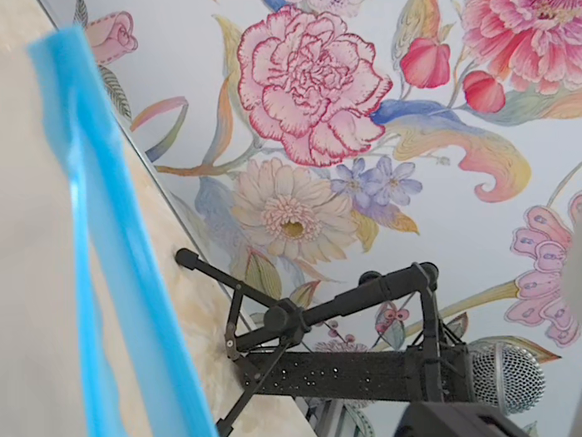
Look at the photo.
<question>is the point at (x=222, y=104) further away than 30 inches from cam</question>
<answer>No</answer>
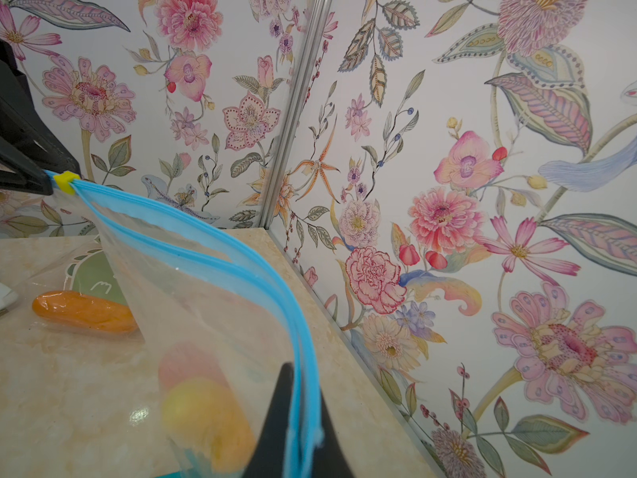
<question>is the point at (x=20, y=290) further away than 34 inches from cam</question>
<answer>No</answer>
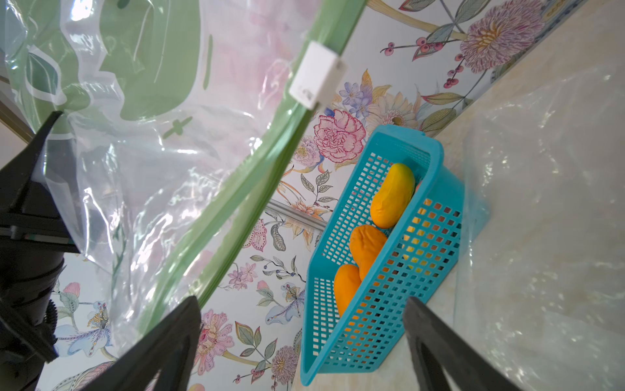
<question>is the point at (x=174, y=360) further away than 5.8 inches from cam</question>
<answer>No</answer>
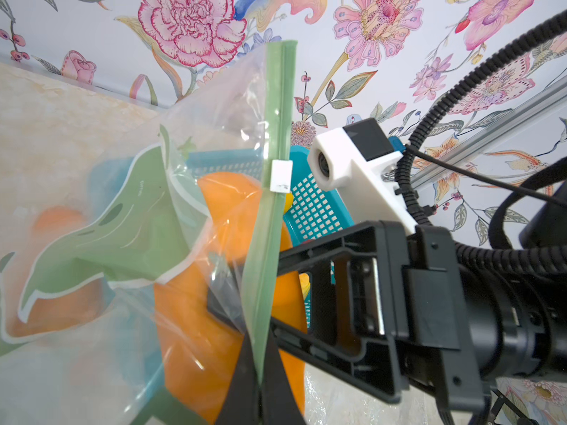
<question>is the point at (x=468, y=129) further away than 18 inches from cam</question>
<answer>Yes</answer>
